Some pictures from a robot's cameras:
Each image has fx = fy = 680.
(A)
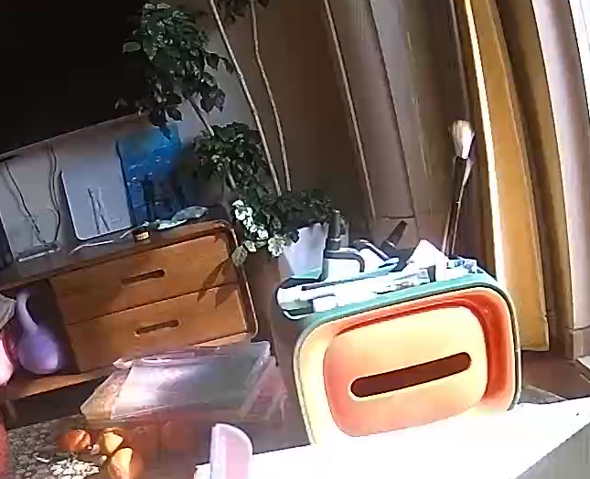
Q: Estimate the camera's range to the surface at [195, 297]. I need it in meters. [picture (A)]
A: It's 1.84 metres away.
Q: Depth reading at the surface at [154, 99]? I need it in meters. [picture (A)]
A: About 1.82 metres.
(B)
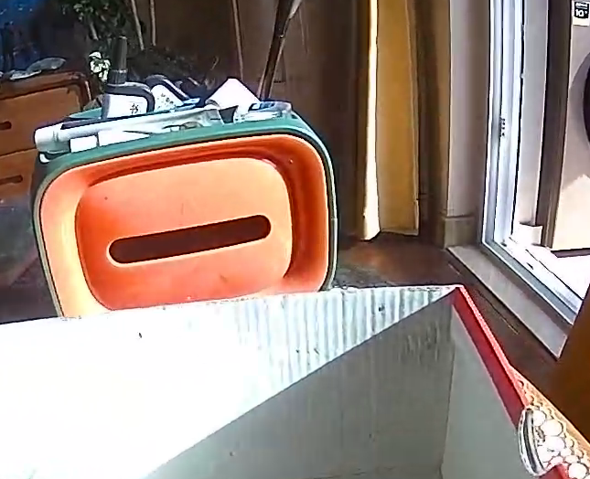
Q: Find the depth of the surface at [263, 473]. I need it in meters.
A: Looks like 0.32 metres.
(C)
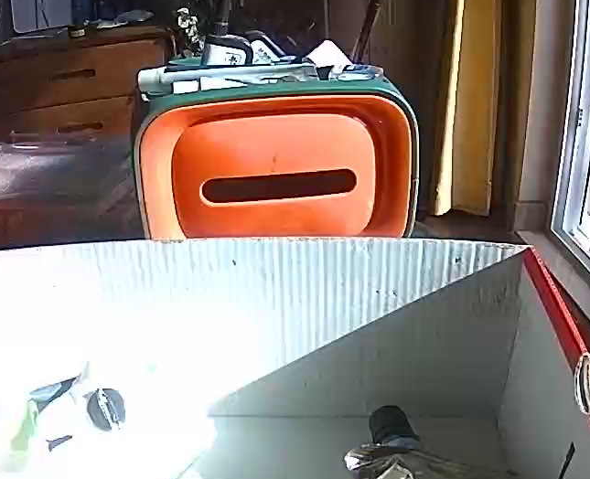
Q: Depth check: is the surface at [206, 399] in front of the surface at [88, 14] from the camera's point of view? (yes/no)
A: Yes
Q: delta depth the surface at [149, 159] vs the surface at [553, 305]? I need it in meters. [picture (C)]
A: The surface at [149, 159] is 0.16 metres farther back.
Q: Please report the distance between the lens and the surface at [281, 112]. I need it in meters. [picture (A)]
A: 1.93 metres, roughly.
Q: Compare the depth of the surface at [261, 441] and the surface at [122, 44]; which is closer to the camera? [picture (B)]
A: The closer one is the surface at [261, 441].
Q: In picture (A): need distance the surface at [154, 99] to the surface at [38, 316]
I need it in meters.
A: Close to 0.69 metres.
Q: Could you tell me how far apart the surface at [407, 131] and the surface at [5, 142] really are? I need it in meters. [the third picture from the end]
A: roughly 1.16 metres
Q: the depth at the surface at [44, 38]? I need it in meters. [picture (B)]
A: 1.80 metres, roughly.
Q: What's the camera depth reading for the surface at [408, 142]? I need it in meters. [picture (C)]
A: Close to 0.44 metres.
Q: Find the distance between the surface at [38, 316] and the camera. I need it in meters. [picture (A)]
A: Close to 1.83 metres.
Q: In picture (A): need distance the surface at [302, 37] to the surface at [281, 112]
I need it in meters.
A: Roughly 0.23 metres.
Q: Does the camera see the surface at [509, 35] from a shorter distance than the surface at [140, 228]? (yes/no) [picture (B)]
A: No
